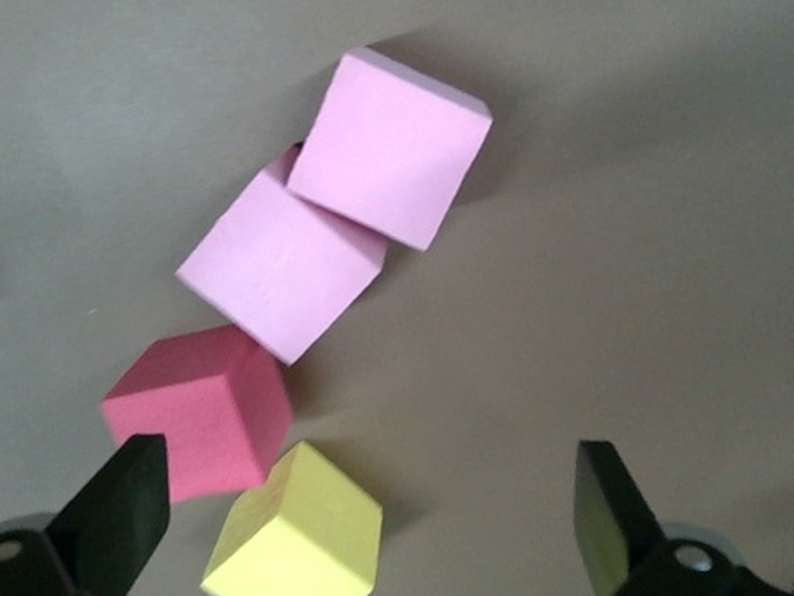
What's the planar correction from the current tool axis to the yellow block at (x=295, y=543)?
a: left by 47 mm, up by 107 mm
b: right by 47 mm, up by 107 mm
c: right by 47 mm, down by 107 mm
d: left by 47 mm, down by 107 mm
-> d: left by 47 mm, down by 107 mm
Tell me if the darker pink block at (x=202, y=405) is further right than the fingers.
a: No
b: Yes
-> a: No
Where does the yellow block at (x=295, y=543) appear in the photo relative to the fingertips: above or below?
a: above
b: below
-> b: below
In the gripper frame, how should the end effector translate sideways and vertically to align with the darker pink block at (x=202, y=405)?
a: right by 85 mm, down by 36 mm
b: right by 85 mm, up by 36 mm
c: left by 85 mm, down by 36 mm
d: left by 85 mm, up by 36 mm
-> c: left by 85 mm, down by 36 mm
